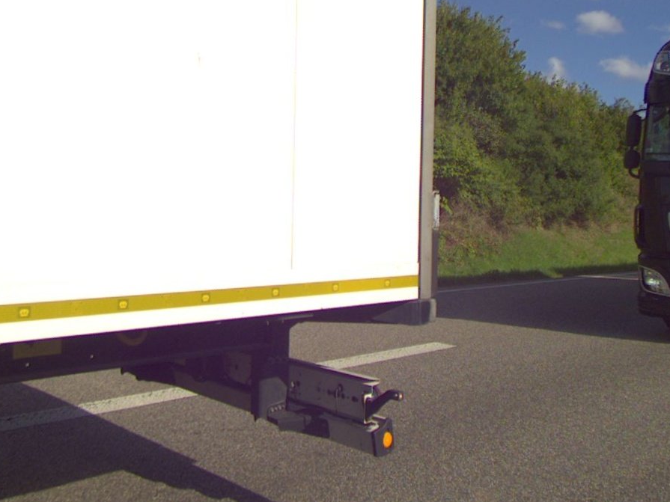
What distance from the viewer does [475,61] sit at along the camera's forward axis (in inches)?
1274

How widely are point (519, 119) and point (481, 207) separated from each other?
7.40 meters

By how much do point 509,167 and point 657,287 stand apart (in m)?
22.4

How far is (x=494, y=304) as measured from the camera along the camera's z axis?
1273 centimetres

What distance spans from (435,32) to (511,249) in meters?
23.6

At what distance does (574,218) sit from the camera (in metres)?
33.7

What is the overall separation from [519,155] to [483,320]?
2276 centimetres

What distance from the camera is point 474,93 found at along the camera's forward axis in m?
33.8

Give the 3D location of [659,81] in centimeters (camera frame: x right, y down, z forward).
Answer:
(397, -205, 970)

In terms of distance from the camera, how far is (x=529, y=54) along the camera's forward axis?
3395 cm

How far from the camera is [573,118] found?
38.8m

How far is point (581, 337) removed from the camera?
31.0 ft

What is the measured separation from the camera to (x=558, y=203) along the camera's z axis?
3055cm

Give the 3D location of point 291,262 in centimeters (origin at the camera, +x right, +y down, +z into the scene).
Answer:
(-17, 4, 279)

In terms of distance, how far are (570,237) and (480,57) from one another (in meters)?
8.17

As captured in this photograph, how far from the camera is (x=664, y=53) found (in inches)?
388

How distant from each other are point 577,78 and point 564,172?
630 inches

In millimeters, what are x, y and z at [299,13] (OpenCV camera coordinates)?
(-135, -857, 2744)
